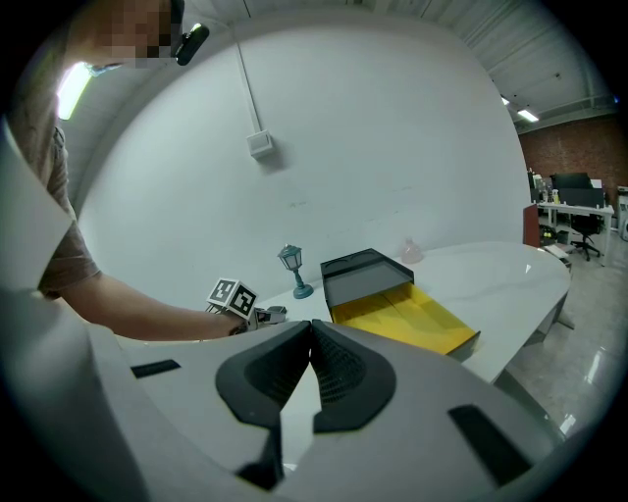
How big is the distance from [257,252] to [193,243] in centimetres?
33.3

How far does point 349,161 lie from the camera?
51.7cm

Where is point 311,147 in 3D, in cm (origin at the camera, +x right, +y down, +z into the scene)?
(-1.7, -39.1, 50.6)

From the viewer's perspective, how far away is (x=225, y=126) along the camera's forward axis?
47.6 centimetres

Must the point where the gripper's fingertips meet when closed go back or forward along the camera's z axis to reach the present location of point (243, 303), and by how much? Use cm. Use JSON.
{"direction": "forward", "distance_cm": 18.0}

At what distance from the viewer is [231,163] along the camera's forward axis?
512mm

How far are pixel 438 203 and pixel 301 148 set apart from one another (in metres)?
0.638

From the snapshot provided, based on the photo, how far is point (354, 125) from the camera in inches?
19.07

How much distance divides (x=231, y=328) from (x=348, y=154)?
666mm

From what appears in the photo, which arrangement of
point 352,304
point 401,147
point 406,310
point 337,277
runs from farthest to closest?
point 401,147
point 337,277
point 352,304
point 406,310

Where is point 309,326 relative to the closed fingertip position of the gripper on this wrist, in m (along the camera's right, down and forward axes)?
(0.002, 0.002, -0.008)

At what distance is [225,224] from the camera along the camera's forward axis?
1.842ft

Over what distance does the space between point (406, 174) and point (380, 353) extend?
684 millimetres

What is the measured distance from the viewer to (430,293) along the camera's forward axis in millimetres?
308

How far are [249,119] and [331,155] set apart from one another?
38.7 centimetres

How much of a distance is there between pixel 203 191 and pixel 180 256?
351 millimetres

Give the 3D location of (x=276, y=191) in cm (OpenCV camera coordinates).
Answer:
(-15.3, -22.1, 53.9)

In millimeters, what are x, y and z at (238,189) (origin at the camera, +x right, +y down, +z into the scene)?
(-311, -239, 535)

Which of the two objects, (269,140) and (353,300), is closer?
(353,300)

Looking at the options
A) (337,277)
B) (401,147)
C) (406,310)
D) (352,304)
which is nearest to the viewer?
(406,310)

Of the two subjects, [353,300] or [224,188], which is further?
[224,188]

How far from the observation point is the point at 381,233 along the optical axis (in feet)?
1.880

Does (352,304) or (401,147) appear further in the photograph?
(401,147)

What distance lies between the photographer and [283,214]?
0.556 meters

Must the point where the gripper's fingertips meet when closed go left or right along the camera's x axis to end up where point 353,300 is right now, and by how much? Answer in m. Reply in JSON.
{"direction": "right", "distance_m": 0.088}

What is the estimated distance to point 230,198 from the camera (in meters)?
0.541

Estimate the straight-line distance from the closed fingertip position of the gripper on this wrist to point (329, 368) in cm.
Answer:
3.9
